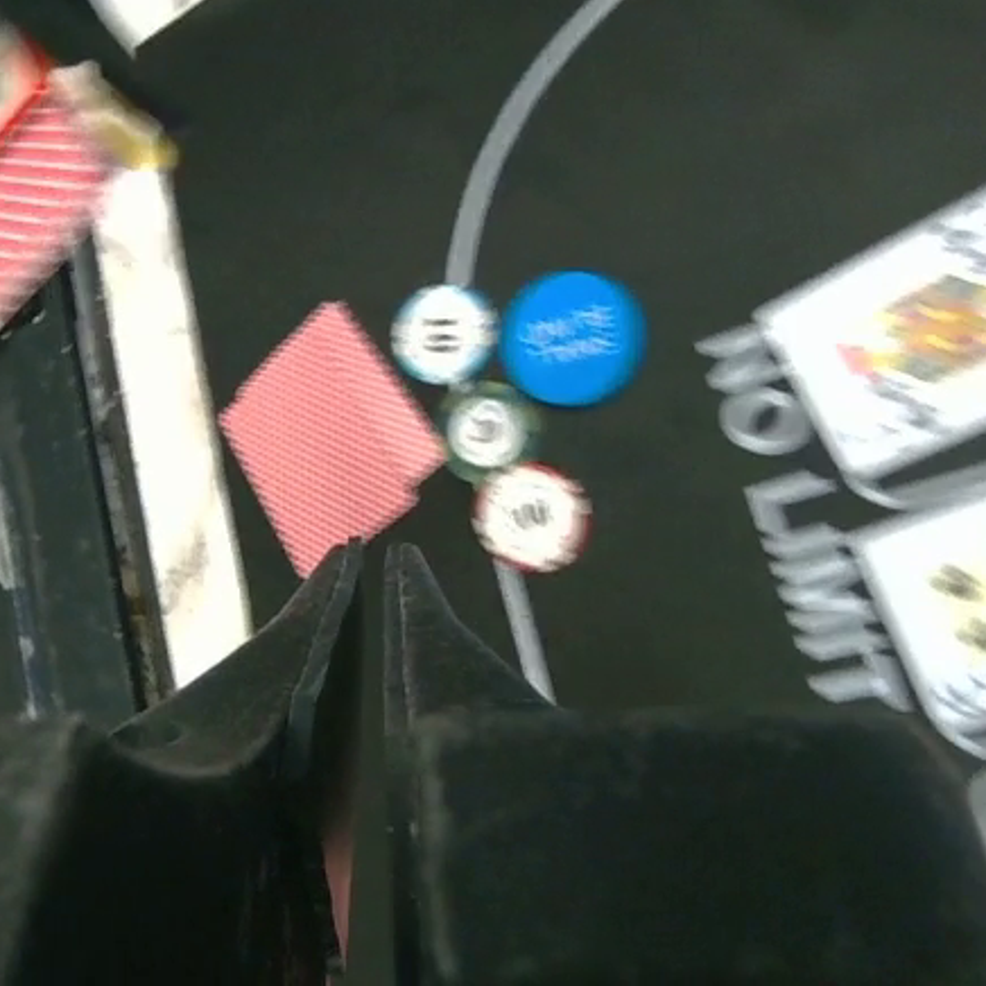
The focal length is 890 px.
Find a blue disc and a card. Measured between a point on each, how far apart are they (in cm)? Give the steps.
Blue disc: pixel (575, 331), depth ≈ 32.9 cm
Card: pixel (978, 317), depth ≈ 27.6 cm
Gap in the image plane ≈ 11.7 cm
Depth gap = 32.9 − 27.6 = 5.3 cm
Straight-line distance = √(gap in the image plane² + depth gap²) = √(11.7² + 5.3²) = 12.8 cm
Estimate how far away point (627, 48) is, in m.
0.34
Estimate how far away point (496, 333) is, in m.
0.35
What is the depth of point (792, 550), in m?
0.29
